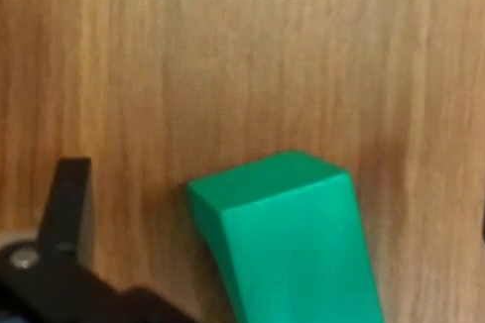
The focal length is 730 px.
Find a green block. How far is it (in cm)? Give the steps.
Position in the image: (274, 209)
Endpoints: (221, 274), (364, 241)
Size in the image = √((364 − 221)² + (274 − 241)²) = 147 px
Physical size ≈ 3.3 cm
Depth = focal length × physical size ÷ size in the image = 730 × 3.3 ÷ 147 = 16.4 cm
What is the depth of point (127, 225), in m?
0.180
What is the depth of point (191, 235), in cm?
18.4
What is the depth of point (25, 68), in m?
0.172
